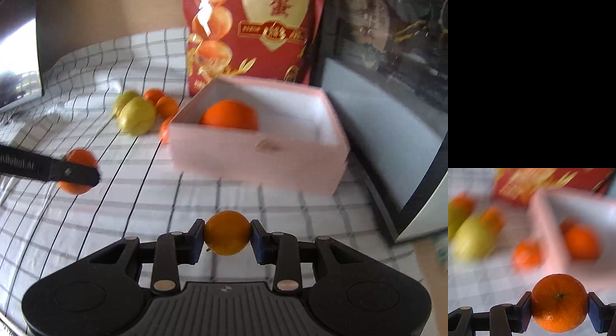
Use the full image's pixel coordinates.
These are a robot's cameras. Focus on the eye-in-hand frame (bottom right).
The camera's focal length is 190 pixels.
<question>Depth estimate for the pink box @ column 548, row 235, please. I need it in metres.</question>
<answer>approx. 0.28 metres</answer>
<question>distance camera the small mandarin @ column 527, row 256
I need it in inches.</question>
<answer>approx. 11 inches</answer>
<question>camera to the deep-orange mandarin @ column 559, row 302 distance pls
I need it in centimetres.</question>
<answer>approx. 13 centimetres</answer>
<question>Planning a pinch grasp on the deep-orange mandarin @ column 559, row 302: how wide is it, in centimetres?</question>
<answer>approx. 4 centimetres</answer>
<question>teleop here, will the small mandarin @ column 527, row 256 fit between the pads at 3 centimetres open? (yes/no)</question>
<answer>no</answer>
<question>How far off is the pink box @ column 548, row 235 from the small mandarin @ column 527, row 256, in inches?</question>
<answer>approx. 2 inches</answer>
